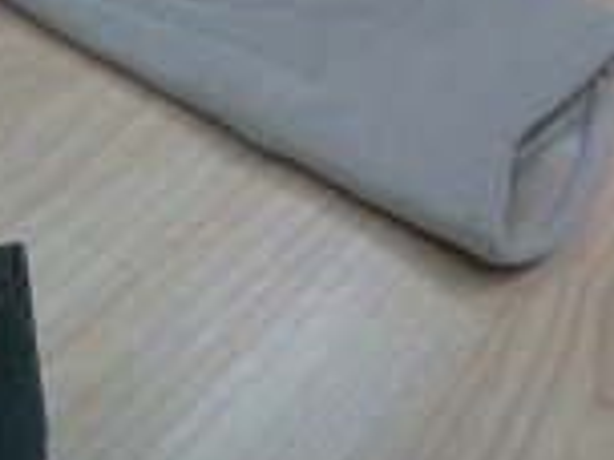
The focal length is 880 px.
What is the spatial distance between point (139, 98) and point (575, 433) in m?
0.117

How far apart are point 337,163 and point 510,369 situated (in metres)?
0.057

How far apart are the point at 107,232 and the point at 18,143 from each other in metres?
0.034

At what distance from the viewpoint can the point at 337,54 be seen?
0.207 metres

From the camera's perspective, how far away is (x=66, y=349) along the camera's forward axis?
0.147 meters

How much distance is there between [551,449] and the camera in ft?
0.433

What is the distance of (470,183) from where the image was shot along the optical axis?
17.1 centimetres

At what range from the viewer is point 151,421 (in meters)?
0.137

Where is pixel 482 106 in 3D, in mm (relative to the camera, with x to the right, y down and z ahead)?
(39, -27, 192)

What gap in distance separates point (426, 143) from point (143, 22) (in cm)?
7.8

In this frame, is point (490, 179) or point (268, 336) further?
point (490, 179)

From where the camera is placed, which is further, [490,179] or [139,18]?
[139,18]

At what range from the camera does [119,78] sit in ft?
0.661

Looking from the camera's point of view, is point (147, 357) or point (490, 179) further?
point (490, 179)

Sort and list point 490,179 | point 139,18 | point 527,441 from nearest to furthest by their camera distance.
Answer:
point 527,441, point 490,179, point 139,18

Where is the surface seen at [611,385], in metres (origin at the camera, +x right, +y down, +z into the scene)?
(0.050, 0.026, 0.140)

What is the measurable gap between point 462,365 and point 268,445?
35mm

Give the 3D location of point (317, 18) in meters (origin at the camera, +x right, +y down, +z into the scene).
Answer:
(0.003, -0.052, 0.219)

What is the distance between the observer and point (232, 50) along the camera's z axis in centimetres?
20.9

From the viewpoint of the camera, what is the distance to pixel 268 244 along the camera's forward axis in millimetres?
164

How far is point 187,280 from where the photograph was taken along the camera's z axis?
0.518ft

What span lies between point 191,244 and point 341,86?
0.057m

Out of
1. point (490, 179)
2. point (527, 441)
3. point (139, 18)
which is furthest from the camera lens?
point (139, 18)
